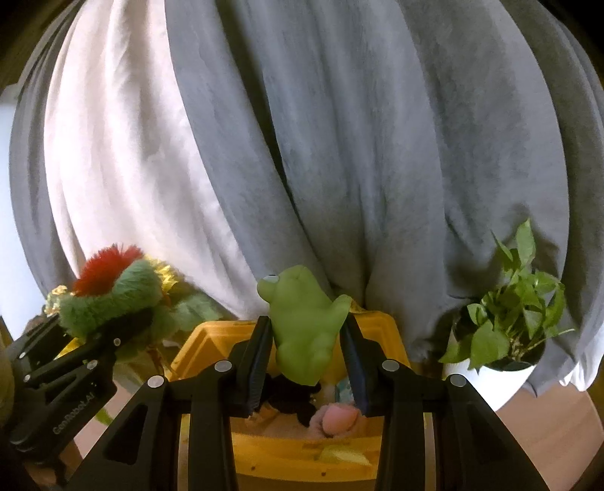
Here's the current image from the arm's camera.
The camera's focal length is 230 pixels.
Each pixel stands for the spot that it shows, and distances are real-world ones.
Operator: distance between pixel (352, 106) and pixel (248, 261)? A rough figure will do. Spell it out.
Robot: Thirty-one centimetres
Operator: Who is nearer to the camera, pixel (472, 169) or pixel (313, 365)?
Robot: Pixel (313, 365)
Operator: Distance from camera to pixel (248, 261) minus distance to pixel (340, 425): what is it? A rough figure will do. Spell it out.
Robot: Nineteen centimetres
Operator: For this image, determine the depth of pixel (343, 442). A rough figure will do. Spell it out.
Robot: Fourteen centimetres
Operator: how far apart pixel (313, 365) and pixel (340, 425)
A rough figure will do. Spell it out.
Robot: Twenty centimetres
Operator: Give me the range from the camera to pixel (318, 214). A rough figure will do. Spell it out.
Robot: Twenty-nine centimetres
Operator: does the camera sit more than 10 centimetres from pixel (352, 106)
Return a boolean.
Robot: True
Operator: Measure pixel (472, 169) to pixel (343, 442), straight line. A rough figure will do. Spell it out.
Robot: Thirty-four centimetres
